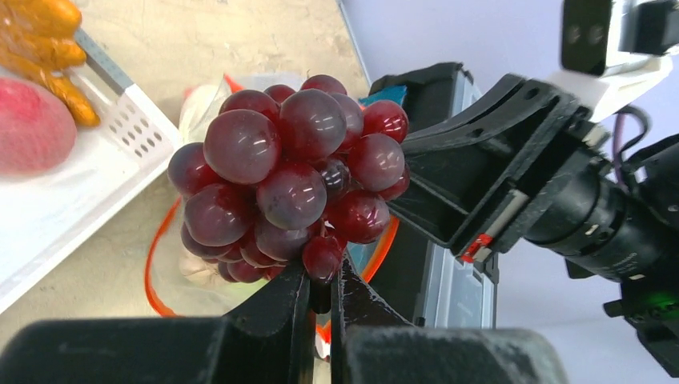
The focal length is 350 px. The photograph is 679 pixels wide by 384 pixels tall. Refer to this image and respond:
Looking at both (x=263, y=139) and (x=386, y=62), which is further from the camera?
(x=386, y=62)

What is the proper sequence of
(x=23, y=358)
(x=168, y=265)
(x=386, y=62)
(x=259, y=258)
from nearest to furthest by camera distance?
(x=23, y=358), (x=259, y=258), (x=168, y=265), (x=386, y=62)

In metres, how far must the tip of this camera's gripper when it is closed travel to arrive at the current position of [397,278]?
0.190

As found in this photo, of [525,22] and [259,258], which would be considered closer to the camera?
[259,258]

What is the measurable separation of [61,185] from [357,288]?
0.322 metres

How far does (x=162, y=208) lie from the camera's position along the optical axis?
0.356m

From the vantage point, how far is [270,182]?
0.338 feet

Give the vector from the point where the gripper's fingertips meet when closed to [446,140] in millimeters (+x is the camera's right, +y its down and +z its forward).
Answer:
(62, -53, 35)

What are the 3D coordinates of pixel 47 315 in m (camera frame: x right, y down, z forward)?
(-0.240, 0.099, 0.276)

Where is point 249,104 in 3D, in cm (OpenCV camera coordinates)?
(-3.1, -2.9, 11.2)

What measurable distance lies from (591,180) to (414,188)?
0.315 ft

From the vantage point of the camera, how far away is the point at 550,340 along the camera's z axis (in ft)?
2.269

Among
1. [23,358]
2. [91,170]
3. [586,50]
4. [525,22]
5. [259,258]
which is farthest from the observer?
[525,22]

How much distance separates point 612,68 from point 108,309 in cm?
40.6

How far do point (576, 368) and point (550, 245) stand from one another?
2.163 feet

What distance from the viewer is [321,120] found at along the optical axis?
0.100 meters

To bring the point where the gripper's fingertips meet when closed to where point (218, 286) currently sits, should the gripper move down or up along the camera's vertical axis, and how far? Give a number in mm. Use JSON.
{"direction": "down", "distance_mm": 78}

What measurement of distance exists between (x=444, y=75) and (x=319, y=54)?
0.758 feet

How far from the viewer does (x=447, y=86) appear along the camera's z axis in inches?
18.06

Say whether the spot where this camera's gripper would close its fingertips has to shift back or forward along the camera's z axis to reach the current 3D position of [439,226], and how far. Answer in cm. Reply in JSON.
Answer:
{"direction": "forward", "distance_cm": 5.4}

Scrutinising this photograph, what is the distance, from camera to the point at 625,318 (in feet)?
0.719

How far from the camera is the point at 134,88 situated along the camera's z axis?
279mm

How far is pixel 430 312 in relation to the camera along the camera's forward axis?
30.4cm

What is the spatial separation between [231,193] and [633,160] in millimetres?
226

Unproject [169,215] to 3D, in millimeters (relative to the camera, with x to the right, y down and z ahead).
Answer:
(-183, 23, 360)

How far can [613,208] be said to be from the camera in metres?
0.191

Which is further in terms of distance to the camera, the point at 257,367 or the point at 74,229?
the point at 74,229
